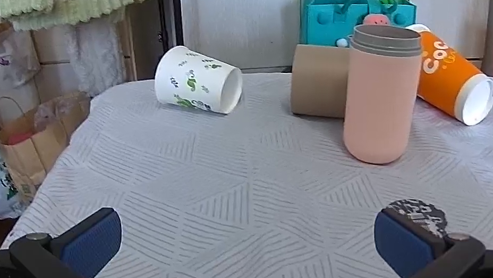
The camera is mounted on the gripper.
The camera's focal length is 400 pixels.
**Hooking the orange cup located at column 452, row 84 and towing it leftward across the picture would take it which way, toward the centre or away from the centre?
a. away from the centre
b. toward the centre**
b

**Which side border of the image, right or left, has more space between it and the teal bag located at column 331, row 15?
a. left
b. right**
a

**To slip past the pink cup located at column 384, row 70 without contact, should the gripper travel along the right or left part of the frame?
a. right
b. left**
b

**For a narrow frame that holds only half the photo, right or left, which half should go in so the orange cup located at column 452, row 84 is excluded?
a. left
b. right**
a

